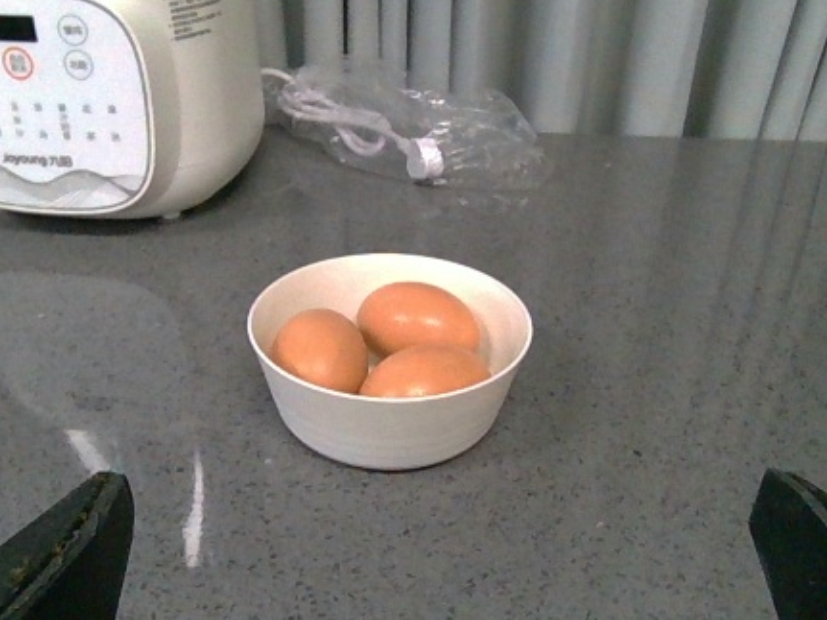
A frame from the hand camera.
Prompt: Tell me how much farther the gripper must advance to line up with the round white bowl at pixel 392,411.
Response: Looks like 0.148 meters.

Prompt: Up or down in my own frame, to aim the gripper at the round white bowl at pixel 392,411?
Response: The gripper should go down.

